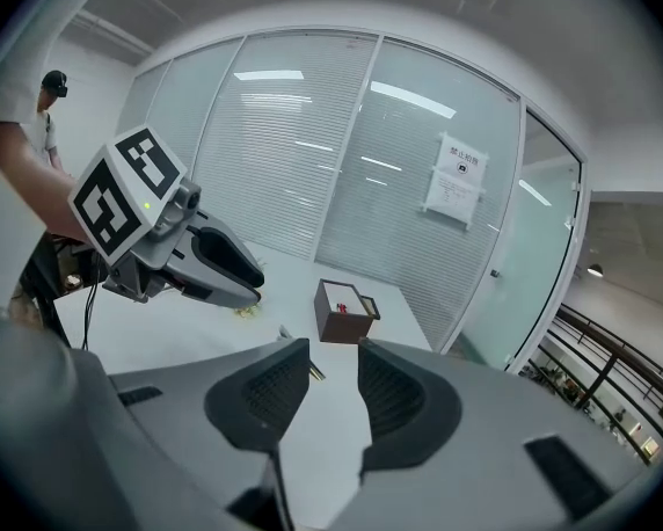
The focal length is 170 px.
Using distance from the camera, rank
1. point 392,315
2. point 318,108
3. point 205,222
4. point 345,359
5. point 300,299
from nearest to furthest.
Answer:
point 205,222 < point 345,359 < point 300,299 < point 392,315 < point 318,108

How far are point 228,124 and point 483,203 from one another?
1730 mm

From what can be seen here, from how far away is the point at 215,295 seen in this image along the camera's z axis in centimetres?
14.4

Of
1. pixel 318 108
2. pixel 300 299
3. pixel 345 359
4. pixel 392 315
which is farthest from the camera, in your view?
pixel 318 108

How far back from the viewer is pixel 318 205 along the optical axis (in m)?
0.959

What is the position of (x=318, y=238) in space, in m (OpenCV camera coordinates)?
(-0.077, -0.157, 1.001)

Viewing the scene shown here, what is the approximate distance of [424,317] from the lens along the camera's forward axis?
41.66 inches

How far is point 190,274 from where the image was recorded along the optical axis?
123 mm

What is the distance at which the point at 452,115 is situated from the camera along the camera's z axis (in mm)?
702

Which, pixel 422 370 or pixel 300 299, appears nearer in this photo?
pixel 422 370

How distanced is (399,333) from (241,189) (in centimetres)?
116.5

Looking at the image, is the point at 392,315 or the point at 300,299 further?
the point at 392,315

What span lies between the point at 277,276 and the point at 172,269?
24.83 inches

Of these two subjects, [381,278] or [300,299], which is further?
[381,278]

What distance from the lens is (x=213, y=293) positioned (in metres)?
0.142

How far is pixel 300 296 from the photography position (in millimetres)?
637

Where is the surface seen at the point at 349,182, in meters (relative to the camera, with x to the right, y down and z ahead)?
(0.100, -0.462, 0.912)

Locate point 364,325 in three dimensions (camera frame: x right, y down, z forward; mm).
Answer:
(87, 158, 449)

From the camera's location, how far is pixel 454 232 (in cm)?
89.3

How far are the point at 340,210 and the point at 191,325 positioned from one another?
856 mm

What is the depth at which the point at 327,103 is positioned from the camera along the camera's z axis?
78.8 cm

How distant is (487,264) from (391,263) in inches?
25.47

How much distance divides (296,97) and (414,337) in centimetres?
138.9
